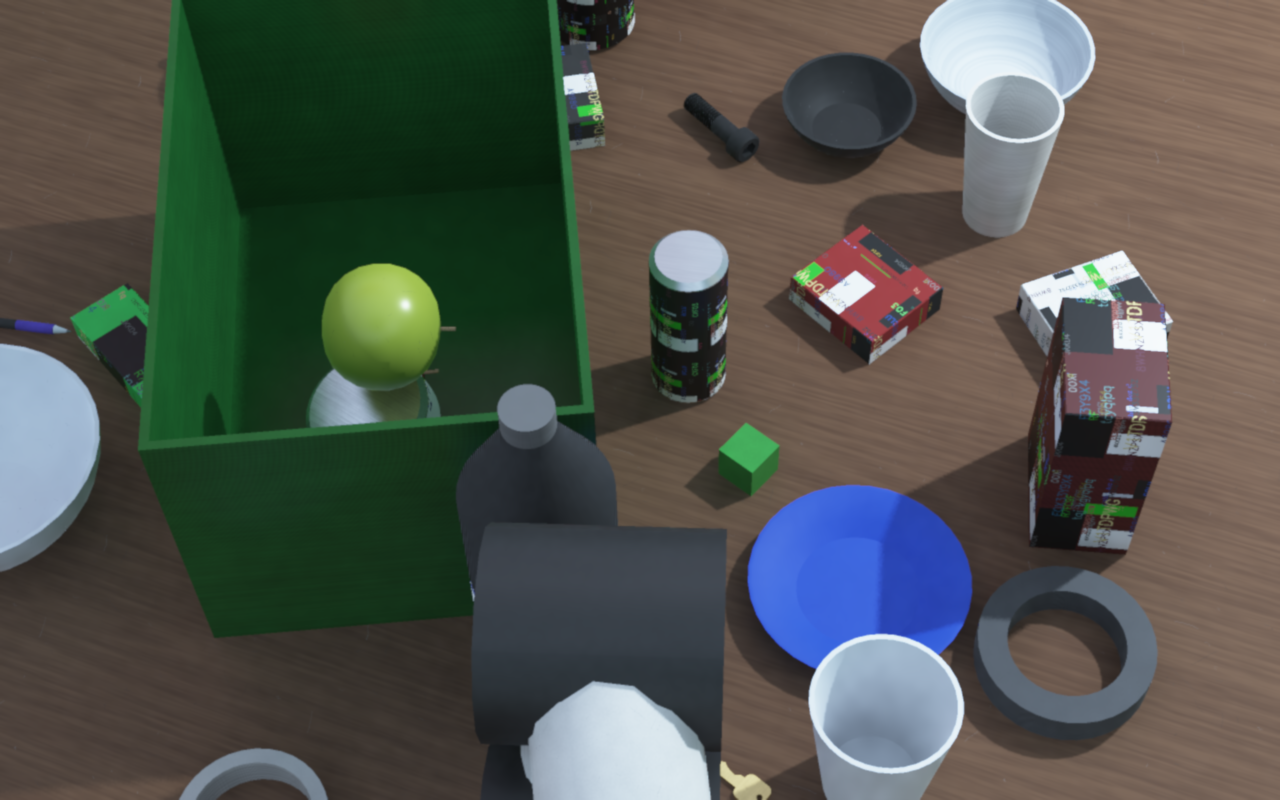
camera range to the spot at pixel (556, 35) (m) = 1.30
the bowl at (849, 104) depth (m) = 1.55
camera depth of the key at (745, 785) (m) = 1.21
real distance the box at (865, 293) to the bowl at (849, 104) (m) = 0.21
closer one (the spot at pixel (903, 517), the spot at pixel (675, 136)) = spot at pixel (903, 517)
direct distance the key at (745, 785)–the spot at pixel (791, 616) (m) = 0.12
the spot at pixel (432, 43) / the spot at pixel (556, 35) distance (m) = 0.12
